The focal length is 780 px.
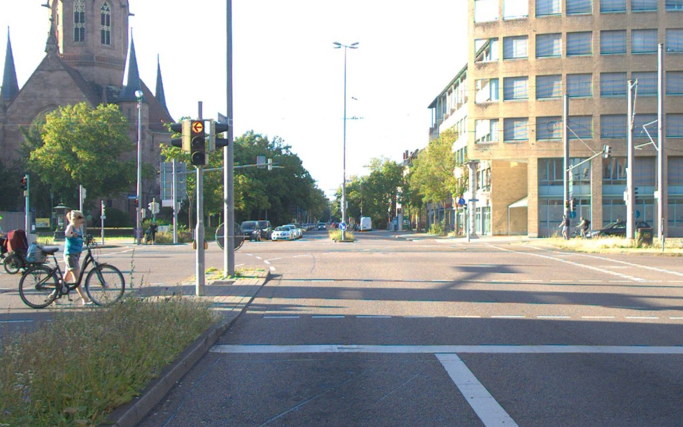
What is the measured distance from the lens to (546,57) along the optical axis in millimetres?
69227

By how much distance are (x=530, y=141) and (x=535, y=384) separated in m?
64.7

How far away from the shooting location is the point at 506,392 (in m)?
6.92

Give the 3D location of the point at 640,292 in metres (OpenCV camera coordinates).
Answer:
(6.03, 1.51, 15.56)

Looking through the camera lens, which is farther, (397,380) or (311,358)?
(311,358)

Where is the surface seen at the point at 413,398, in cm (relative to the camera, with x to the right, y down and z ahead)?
(62, 150, 662)

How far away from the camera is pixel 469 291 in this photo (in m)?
15.6

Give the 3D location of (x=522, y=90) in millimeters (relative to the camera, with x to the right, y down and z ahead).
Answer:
(16371, -10548, 70075)

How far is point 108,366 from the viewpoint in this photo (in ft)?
21.1

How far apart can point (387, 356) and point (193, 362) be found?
6.92 ft

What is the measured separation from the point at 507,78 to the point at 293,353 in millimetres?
64931

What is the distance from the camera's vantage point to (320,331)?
34.9 feet

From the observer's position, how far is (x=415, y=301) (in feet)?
45.8

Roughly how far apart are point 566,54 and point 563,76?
1.86 metres

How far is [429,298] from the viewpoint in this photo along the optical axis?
14.4 metres

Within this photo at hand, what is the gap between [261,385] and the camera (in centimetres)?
725

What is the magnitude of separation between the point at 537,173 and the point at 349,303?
59315 mm

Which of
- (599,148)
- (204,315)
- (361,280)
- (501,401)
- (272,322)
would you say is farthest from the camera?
(599,148)

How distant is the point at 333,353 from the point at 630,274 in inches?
520

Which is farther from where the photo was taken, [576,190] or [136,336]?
[576,190]

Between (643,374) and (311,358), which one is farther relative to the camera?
(311,358)

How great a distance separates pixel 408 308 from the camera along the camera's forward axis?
1294 cm

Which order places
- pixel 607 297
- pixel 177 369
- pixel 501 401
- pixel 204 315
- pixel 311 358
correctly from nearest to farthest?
pixel 501 401 → pixel 177 369 → pixel 311 358 → pixel 204 315 → pixel 607 297
